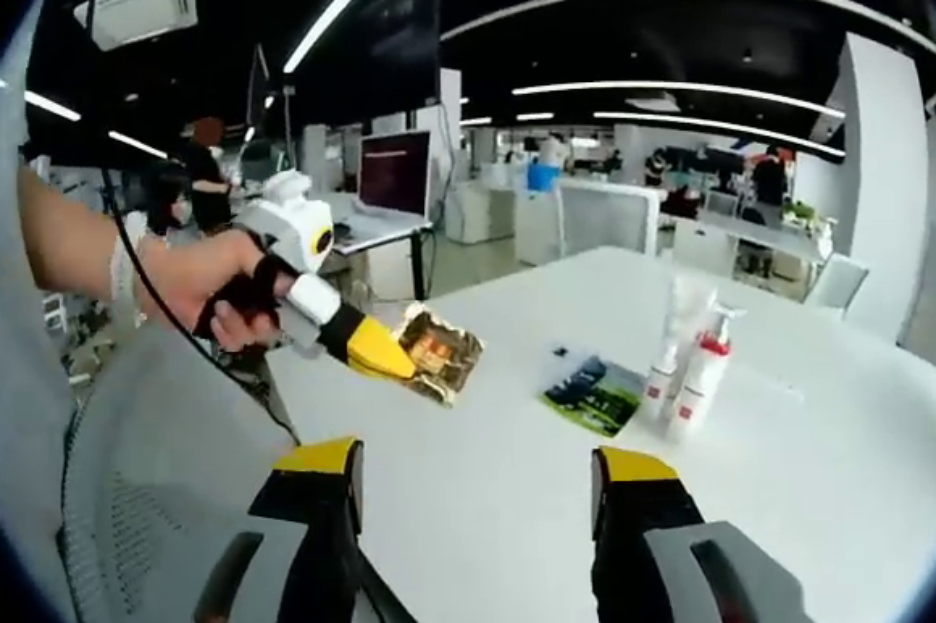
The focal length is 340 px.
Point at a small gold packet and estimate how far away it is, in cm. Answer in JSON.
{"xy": [444, 354], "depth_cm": 23.8}
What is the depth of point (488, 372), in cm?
48.4
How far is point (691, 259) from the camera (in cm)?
201.4
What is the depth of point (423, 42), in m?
0.56
